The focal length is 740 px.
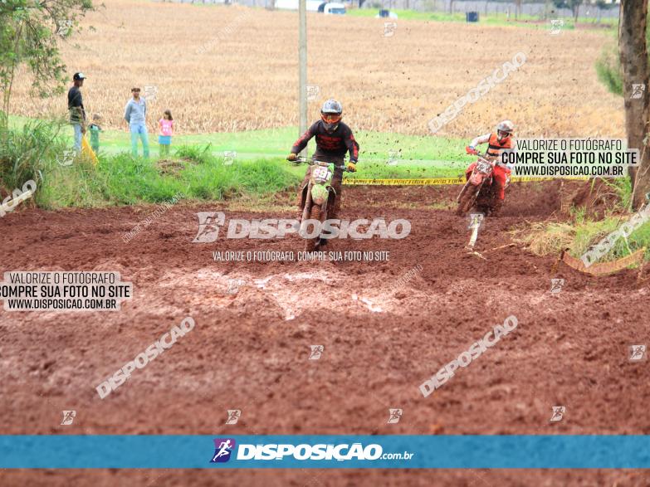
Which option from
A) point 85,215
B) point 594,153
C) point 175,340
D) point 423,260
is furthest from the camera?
point 594,153

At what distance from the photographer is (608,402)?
595 cm

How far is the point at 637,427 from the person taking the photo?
221 inches

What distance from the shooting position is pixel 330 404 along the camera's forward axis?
563cm

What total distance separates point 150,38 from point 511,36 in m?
21.0

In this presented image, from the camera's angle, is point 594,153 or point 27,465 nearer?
point 27,465

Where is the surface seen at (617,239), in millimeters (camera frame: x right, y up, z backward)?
(3882, 55, -9917)

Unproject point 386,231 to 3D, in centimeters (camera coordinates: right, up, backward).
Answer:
(103, 20, -1247)

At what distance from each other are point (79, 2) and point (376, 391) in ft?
45.4

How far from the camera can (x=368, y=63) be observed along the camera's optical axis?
121ft

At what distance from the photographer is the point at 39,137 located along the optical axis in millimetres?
13320

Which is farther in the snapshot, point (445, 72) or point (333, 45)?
point (333, 45)

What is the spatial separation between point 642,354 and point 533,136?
61.5 feet

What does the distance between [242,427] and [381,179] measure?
13.9m

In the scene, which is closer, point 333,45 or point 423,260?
point 423,260

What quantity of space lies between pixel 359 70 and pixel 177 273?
26.4 metres

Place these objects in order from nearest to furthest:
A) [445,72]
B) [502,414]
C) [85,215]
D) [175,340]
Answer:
[502,414] → [175,340] → [85,215] → [445,72]

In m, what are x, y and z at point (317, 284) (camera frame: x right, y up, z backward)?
(-0.09, -0.50, -8.98)

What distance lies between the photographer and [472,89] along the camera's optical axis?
3175 cm

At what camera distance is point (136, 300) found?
325 inches

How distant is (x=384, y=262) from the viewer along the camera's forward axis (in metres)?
10.5

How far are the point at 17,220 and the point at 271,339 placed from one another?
7187mm

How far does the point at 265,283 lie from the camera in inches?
360
